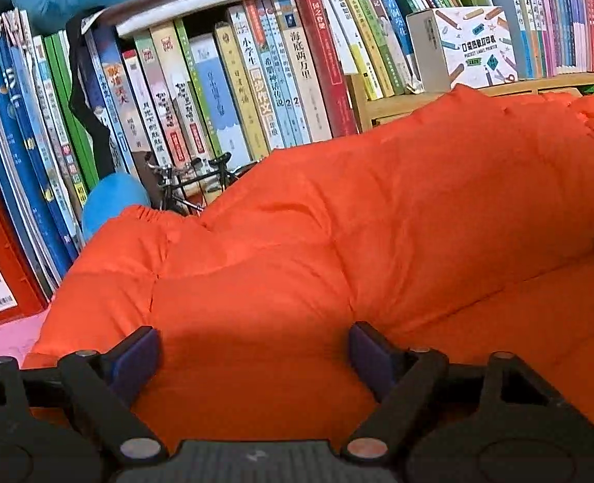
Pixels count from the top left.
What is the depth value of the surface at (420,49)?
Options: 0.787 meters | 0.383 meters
0.383 meters
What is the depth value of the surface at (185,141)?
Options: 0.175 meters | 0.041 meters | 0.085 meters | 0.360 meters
0.360 meters
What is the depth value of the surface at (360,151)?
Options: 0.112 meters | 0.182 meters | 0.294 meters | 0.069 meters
0.182 meters
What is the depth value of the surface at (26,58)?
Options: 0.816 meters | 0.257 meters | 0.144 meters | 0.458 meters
0.257 meters
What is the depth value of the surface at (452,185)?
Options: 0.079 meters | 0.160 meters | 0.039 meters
0.160 meters
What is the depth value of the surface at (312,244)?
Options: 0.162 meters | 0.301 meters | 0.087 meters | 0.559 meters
0.162 meters
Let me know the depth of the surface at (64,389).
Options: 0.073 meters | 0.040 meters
0.073 meters
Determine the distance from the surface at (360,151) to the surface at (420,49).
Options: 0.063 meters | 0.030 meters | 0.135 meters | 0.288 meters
0.288 meters
